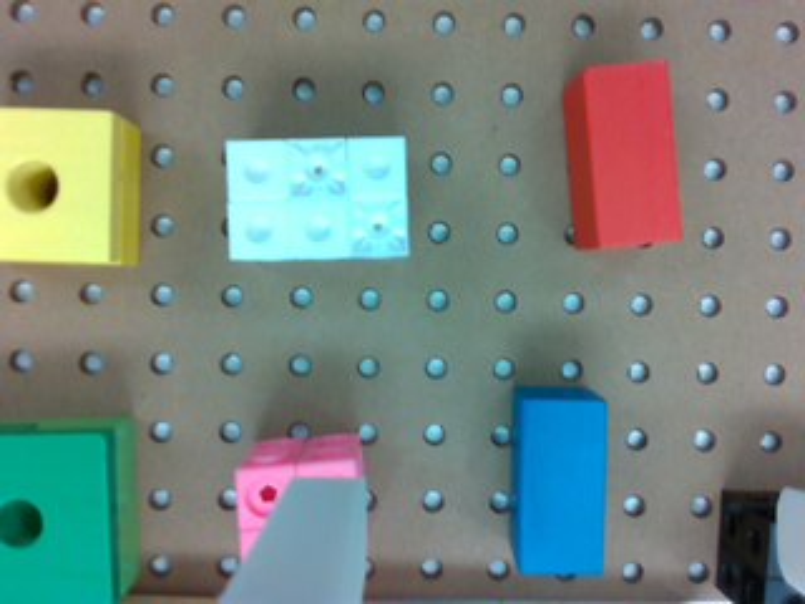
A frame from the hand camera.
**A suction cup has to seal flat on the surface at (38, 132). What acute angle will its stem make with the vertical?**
1°

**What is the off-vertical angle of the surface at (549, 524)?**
88°

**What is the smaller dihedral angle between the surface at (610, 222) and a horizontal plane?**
1°

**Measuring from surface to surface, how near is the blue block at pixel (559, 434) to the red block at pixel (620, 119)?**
4.8 centimeters

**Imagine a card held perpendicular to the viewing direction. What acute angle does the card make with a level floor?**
2°

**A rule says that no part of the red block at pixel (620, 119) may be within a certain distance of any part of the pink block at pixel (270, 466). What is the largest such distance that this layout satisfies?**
11.6 centimeters

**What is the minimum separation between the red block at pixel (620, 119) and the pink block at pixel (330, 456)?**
10.0 centimeters

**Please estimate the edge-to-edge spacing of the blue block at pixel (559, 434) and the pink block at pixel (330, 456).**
5.0 centimeters

